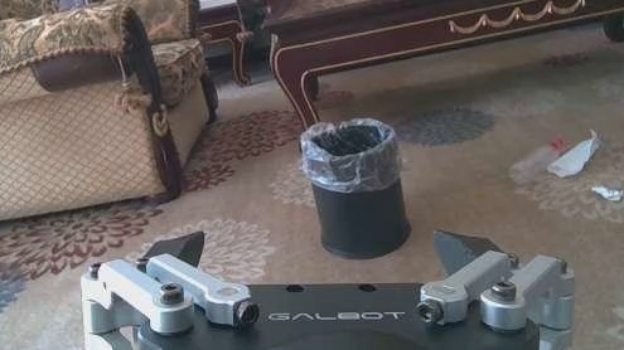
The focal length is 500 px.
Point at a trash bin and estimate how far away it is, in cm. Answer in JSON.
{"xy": [349, 203], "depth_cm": 113.0}
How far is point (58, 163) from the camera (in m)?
1.616
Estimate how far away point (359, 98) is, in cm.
236.8
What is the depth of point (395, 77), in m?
2.605
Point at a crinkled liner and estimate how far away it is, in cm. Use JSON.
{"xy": [372, 170], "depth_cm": 110.3}
